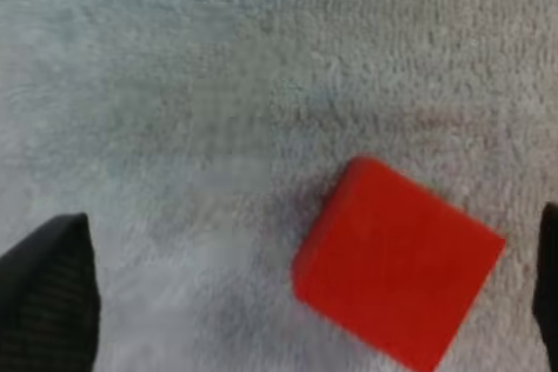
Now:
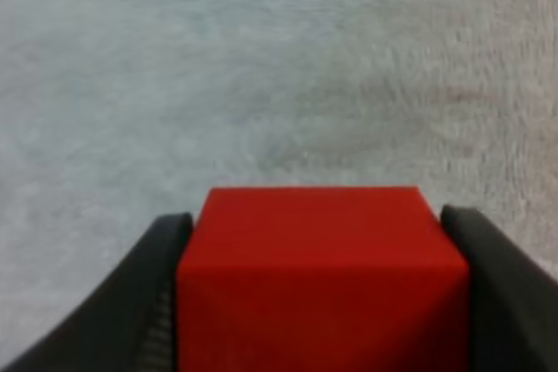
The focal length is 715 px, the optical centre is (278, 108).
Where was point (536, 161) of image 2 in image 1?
[536, 209]
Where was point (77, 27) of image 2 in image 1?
out of view
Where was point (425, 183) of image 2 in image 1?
hidden
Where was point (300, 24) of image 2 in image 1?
[214, 25]
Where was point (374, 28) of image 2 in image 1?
[317, 30]
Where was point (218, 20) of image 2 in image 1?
[97, 21]
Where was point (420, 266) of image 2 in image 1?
on the gripper
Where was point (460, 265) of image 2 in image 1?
on the gripper
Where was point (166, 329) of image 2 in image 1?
on the gripper
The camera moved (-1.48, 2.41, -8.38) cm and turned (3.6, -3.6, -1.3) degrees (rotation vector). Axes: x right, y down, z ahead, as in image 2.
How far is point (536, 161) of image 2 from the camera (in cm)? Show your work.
Match in image 1: (536, 209)
Lens distortion: small
Corrected for the turn = (536, 209) rotated by (-3.6, 3.6, 1.3) degrees = (588, 265)
Parallax in y = 265 - 161 = 104 px
Pixels from centre = 265 - 108 = 157 px
Depth = (focal length × move down - pixels from centre × move ahead) / parallax = (715 × 2.41 - 157 × (-8.38)) / 104 = (1723.15 - (-1315.66)) / 104 = 3038.81 / 104 = 29.2 cm
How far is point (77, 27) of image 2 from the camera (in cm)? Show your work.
Match in image 1: out of view, so can't triangulate
Depth ≈ 30.7 cm
